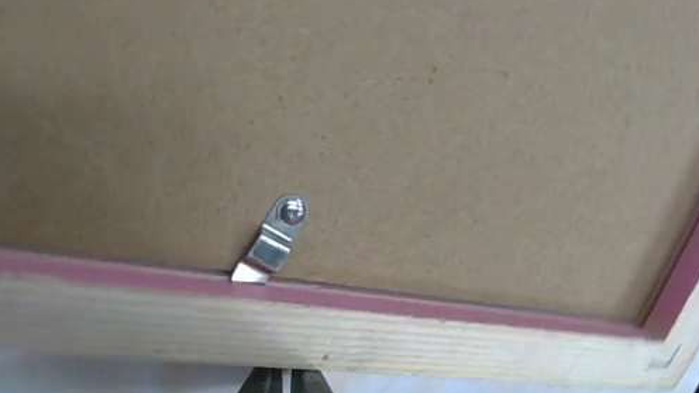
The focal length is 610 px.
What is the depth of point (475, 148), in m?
0.14
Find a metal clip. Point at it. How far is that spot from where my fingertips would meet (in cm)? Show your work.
Where the fingertips would meet: at (286, 366), depth ≈ 14.9 cm
Metal clip: at (279, 240), depth ≈ 13.6 cm
Forward = object depth − fingertip depth = 13.6 − 14.9 = -1.3 cm
Right of the fingertips ≈ -0.1 cm
Down from the fingertips ≈ -3.0 cm
Distance = √(forward² + right² + down²) = √((-1.3)² + (-0.1)² + (-3.0)²) = 3.3 cm
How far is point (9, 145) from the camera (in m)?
0.11
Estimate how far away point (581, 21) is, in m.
0.13
